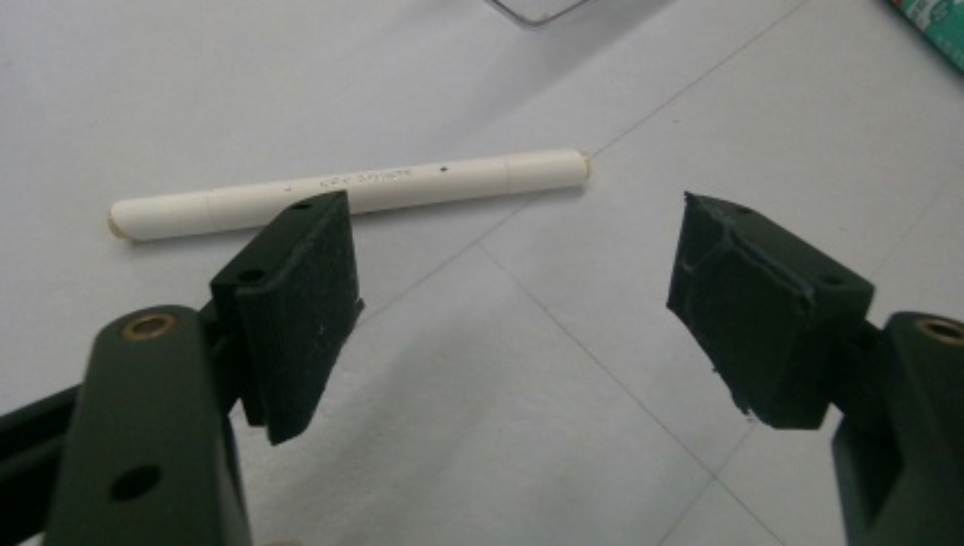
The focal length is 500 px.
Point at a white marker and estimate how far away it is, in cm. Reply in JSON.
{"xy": [235, 208], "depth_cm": 14.6}
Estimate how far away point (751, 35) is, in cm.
21.4
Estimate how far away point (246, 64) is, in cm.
18.9
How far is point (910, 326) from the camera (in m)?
0.07
